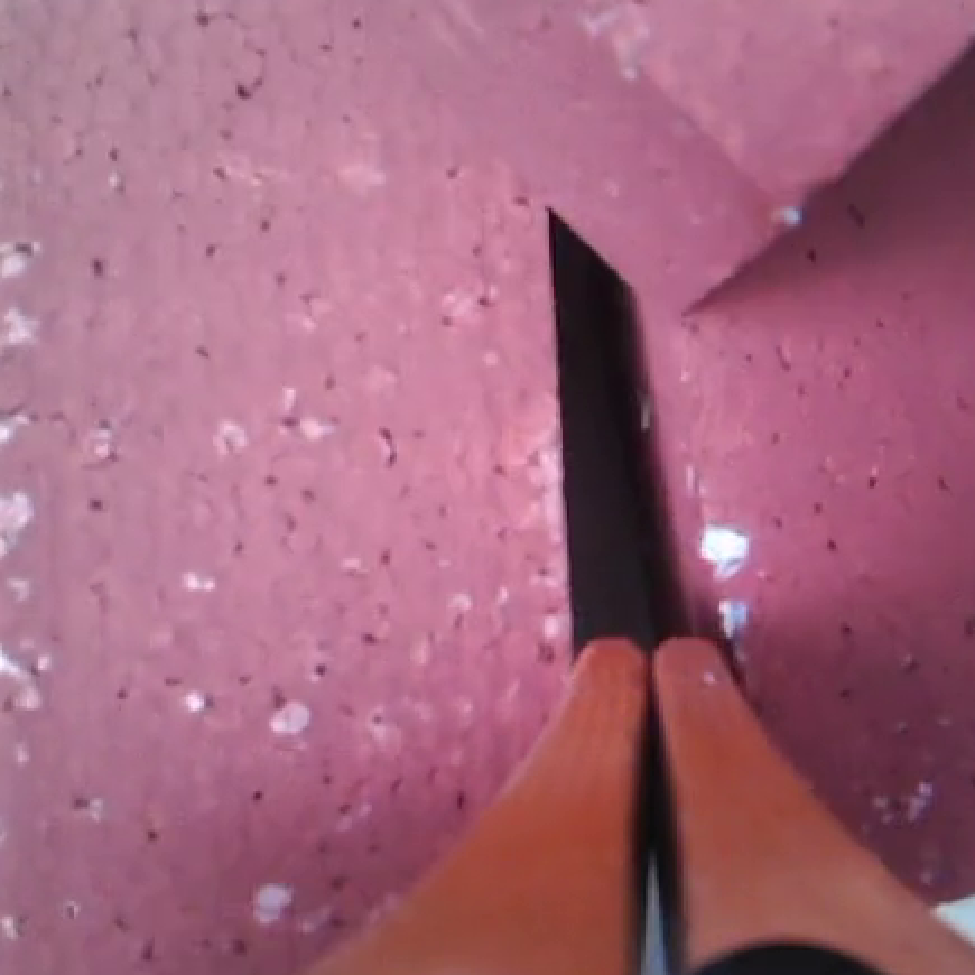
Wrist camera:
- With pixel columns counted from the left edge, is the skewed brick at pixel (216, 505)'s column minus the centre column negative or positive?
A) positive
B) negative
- B) negative
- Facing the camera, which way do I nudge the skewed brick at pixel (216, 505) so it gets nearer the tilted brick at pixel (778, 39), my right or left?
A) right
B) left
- B) left
